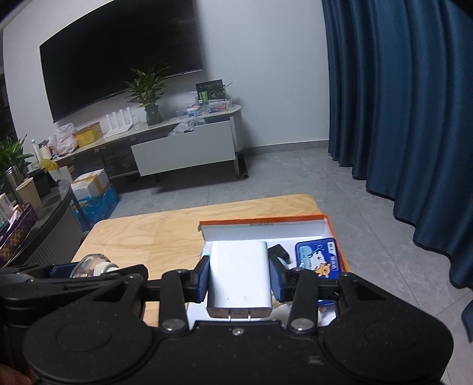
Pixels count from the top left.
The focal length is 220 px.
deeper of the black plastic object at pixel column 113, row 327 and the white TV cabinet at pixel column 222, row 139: the white TV cabinet
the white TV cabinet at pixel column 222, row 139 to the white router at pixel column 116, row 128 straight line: 35 inches
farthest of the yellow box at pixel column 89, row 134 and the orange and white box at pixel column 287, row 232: the yellow box
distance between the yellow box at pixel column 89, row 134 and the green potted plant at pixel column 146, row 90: 22 inches
